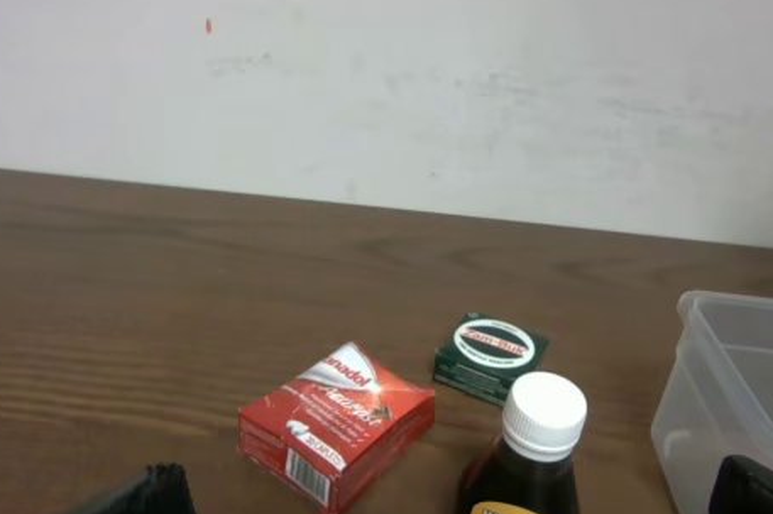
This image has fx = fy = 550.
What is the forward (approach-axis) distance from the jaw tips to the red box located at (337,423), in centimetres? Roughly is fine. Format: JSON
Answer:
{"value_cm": 15}
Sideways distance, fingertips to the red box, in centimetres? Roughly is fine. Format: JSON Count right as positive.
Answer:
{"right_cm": -5}
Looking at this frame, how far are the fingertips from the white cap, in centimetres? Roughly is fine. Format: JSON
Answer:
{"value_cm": 11}
